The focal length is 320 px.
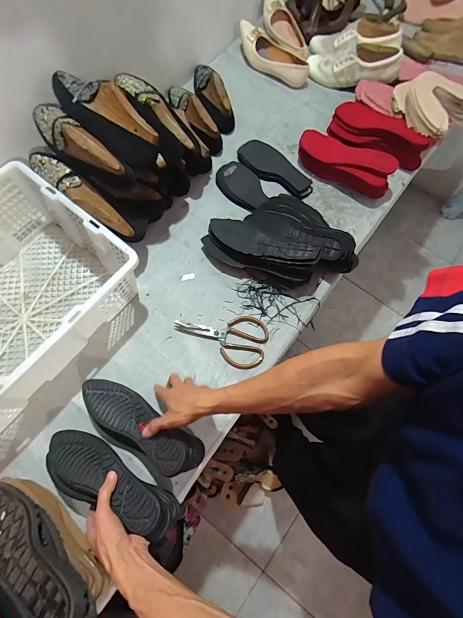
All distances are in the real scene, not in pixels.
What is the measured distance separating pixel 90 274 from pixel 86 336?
0.150 meters

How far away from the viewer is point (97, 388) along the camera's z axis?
618 mm

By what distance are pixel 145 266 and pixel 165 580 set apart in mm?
576

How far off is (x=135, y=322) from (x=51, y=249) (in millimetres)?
272

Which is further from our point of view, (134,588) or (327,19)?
(327,19)

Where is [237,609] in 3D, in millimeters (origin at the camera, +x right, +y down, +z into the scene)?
(21, 1047, 1131)

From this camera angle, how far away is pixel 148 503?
19.80 inches

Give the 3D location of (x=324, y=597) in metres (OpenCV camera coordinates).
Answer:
(0.325, 1.012, 1.140)

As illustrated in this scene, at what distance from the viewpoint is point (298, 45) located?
3.004ft

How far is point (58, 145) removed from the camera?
615 millimetres

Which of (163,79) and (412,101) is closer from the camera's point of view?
(412,101)

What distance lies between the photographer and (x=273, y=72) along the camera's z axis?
91.9 cm

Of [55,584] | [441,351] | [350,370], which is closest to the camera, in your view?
[441,351]

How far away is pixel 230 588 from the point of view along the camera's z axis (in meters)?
1.150

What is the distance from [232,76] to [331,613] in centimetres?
175.3

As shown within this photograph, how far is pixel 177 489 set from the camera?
605 mm

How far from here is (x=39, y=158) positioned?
0.643 metres

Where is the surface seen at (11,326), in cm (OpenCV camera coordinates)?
(-47.1, 3.7, 69.6)

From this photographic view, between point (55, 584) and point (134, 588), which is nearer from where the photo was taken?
point (134, 588)

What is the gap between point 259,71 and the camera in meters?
0.938

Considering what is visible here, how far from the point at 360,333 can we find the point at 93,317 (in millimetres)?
1160

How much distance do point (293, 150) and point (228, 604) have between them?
148.7cm

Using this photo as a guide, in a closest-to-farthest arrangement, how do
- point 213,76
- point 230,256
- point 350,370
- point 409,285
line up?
1. point 350,370
2. point 230,256
3. point 213,76
4. point 409,285
